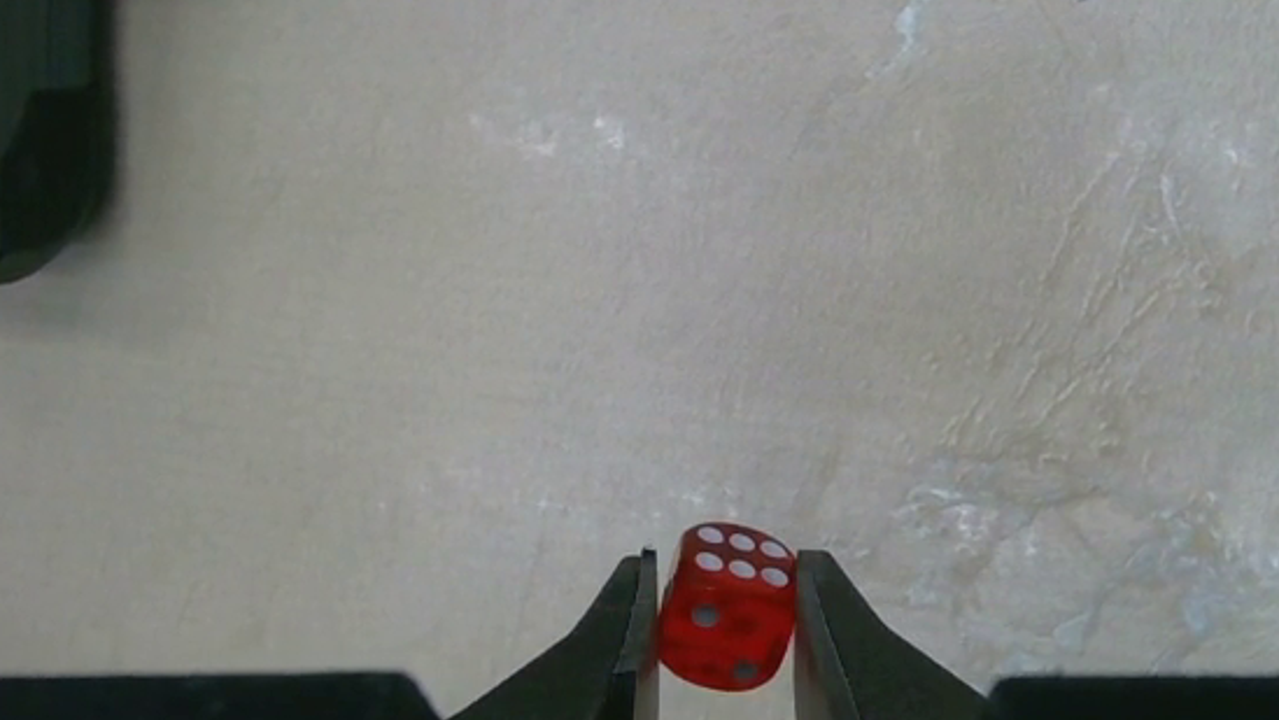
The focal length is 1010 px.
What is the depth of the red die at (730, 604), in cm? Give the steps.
Actual size ≈ 2.3 cm
Endpoints: (708, 685), (752, 530)
Size in pixels = sqrt((752 - 708)^2 + (685 - 530)^2) = 161 px
Depth = focal length * actual size / size in pixels = 1010 * 2.3 / 161 = 14.4 cm
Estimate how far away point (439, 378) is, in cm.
24.3
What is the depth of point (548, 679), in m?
0.09
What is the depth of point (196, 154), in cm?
24.9
